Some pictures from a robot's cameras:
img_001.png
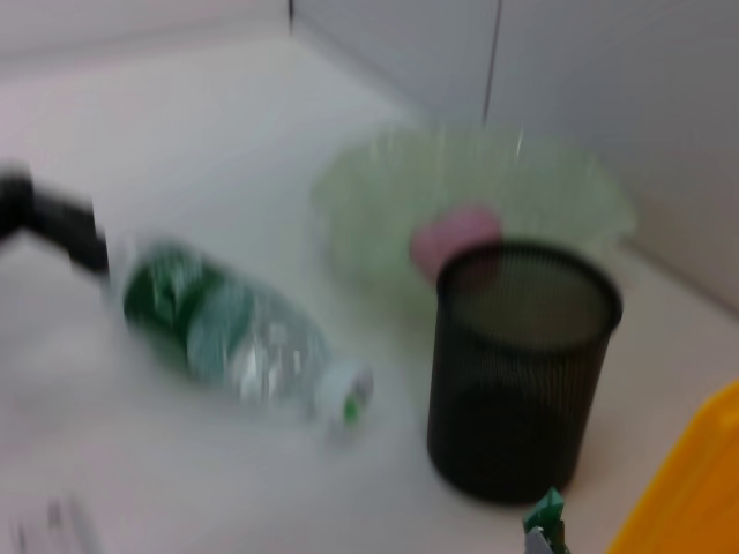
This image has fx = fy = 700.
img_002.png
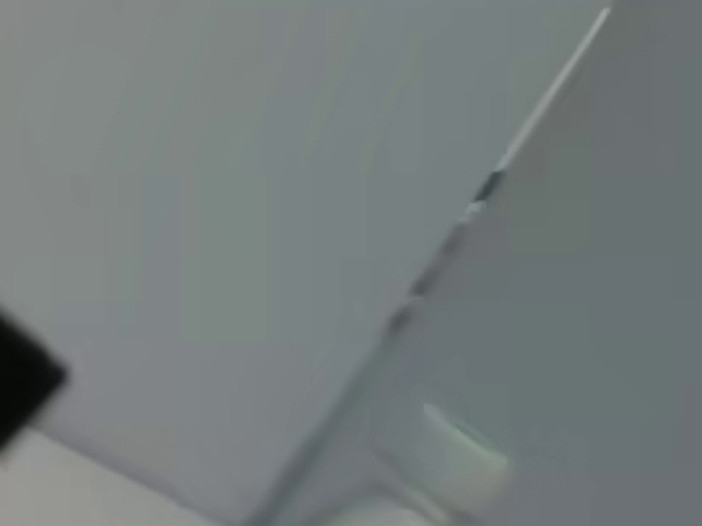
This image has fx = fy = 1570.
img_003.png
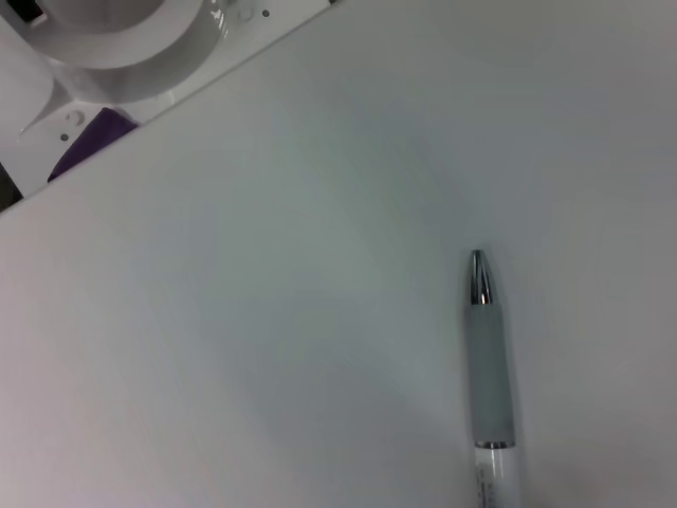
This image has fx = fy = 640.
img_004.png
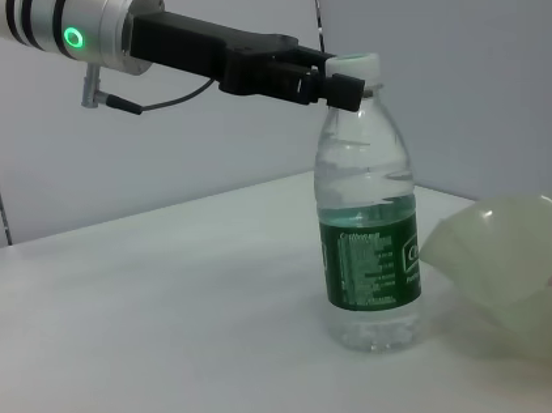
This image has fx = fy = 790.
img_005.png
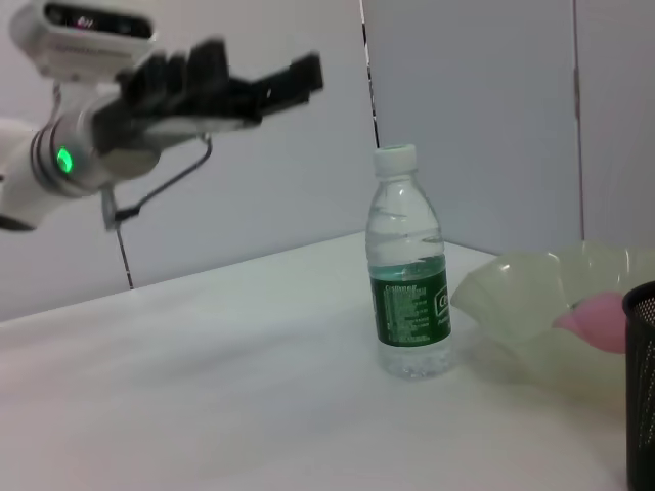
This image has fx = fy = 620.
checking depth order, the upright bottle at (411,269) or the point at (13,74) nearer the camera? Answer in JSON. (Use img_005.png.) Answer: {"result": "upright bottle at (411,269)"}
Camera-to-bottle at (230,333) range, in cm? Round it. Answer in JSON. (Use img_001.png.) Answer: {"result_cm": 38}
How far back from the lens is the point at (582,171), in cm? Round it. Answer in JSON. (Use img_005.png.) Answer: {"result_cm": 61}
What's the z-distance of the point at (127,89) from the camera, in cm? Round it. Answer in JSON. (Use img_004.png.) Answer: {"result_cm": 87}
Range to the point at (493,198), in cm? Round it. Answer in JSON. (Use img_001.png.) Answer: {"result_cm": 56}
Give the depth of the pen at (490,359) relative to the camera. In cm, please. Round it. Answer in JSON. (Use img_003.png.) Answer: {"result_cm": 18}
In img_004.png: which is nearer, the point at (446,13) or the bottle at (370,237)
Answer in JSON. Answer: {"result": "bottle at (370,237)"}
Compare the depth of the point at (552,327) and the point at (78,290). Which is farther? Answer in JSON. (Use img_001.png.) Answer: {"result": "point at (78,290)"}
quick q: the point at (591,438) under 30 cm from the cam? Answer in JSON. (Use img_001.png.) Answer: {"result": false}
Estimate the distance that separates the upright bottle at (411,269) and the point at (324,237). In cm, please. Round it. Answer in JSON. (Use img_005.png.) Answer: {"result_cm": 51}
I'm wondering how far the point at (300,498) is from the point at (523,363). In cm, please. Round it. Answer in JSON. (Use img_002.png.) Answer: {"result_cm": 18}
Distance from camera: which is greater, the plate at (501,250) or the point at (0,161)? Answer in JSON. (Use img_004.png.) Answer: {"result": "point at (0,161)"}
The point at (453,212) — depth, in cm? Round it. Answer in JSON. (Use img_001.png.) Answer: {"result_cm": 48}
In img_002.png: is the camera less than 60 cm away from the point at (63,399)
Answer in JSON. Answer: {"result": false}
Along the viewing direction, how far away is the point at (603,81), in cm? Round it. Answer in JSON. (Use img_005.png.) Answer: {"result_cm": 56}
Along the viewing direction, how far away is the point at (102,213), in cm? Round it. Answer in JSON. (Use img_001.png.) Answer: {"result_cm": 57}
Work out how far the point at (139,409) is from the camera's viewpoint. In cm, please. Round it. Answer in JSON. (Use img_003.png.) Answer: {"result_cm": 18}
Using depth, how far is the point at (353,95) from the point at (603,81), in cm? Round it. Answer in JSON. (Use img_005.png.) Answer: {"result_cm": 42}
